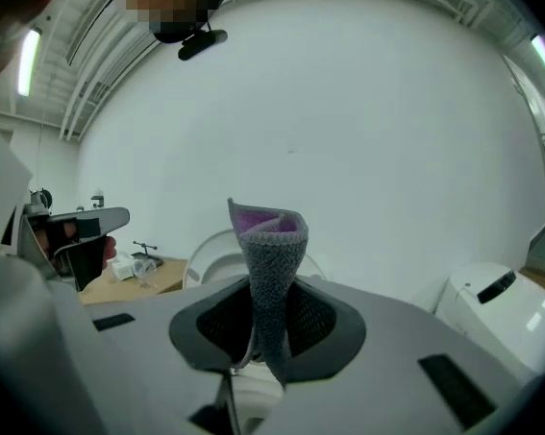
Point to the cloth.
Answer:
(269, 249)

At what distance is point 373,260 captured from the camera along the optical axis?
1.413 ft

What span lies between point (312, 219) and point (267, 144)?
311mm

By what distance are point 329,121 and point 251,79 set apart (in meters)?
0.410

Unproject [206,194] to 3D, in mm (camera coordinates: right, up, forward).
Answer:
(-270, 91, 552)

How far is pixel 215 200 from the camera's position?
543mm

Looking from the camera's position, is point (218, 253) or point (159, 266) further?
point (159, 266)

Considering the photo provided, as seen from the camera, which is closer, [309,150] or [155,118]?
[309,150]

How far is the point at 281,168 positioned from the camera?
1.574ft

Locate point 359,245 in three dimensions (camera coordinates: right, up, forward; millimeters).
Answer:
(287, -97, 440)

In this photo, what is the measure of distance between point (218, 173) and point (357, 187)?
1.666 feet

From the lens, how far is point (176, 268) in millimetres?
520

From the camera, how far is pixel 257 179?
1.645 ft

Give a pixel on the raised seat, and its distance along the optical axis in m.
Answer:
[216, 255], 0.308 m

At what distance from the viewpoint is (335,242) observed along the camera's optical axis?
45.7 cm

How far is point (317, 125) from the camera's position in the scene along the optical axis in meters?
0.439

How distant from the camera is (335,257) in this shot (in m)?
0.461

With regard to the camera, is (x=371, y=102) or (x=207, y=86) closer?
(x=371, y=102)

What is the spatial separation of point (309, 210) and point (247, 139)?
0.353 meters
